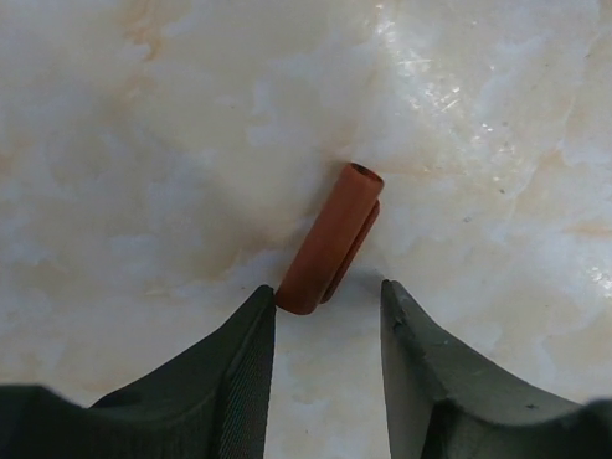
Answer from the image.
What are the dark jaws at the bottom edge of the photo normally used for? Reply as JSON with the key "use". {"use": "gripping and picking up objects"}
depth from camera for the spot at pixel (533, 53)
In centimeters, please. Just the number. 12.5
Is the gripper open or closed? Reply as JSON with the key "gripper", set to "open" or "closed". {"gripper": "open"}
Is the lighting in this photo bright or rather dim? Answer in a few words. Rather dim
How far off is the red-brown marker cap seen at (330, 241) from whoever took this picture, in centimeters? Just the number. 14.1
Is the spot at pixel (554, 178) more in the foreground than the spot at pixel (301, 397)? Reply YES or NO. YES.
